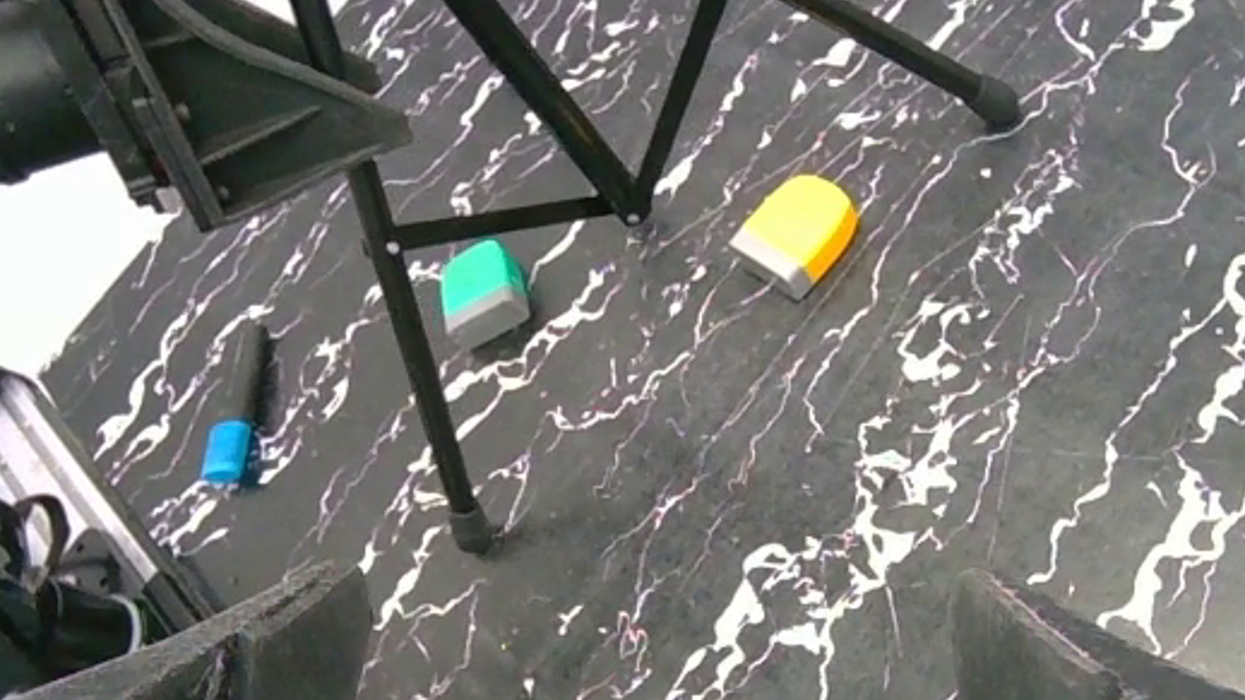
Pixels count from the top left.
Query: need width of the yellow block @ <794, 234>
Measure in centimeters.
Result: 5.4 centimeters
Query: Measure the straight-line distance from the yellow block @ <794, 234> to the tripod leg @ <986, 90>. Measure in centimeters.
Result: 11.3 centimeters
